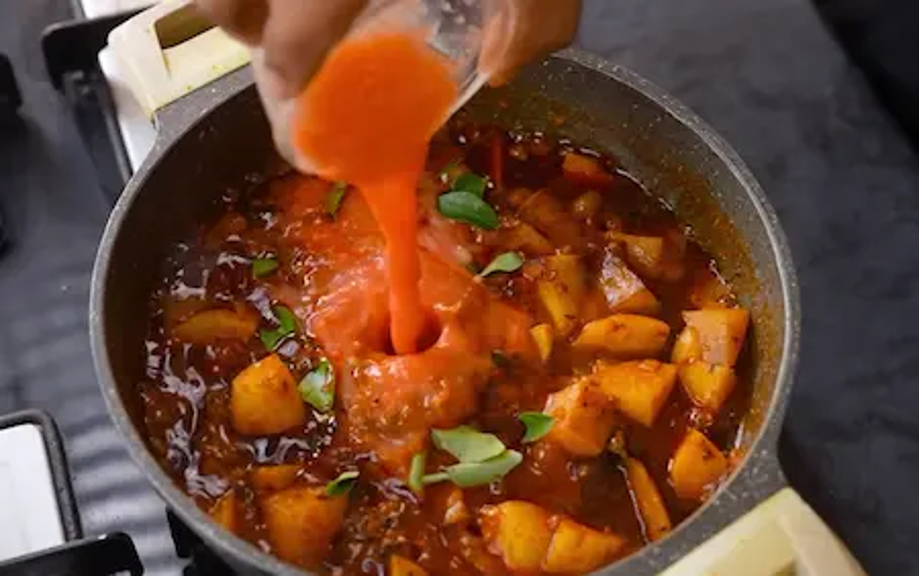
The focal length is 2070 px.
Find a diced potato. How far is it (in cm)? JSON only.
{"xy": [625, 336], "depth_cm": 69.0}
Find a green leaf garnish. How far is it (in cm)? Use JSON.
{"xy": [478, 470], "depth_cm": 65.6}
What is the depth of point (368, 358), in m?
0.681
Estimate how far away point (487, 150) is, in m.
0.760
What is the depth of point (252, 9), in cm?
59.6
